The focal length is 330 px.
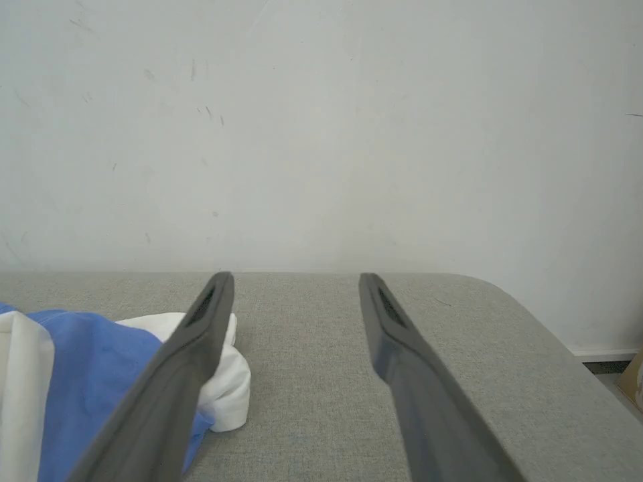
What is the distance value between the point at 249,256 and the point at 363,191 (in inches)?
9.30

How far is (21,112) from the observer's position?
1.490 ft

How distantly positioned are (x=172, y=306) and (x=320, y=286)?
7.53 inches

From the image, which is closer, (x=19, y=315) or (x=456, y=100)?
(x=19, y=315)

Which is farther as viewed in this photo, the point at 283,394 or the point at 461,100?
the point at 461,100

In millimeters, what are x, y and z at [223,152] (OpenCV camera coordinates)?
(-156, -139, 512)

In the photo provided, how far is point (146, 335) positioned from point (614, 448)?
0.386 m

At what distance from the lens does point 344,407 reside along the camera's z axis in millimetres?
274

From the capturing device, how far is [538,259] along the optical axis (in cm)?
66.3

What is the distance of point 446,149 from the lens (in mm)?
542

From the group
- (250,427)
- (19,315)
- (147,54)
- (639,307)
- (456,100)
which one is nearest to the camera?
(19,315)

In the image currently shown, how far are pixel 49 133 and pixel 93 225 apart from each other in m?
0.162

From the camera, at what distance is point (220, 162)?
519 mm

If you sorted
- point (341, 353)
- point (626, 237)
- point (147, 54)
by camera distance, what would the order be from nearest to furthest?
1. point (341, 353)
2. point (147, 54)
3. point (626, 237)

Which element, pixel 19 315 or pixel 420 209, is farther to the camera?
pixel 420 209

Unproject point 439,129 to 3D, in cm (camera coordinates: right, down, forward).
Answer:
(18.3, -17.3, 52.6)

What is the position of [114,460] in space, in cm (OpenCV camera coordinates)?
(-3.4, 3.7, 5.1)

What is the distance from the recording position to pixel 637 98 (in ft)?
1.749

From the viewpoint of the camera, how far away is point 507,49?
1.579 ft

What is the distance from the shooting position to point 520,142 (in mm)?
548

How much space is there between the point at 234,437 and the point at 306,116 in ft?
1.394

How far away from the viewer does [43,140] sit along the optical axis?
18.77 inches

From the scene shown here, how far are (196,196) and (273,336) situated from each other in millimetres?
309
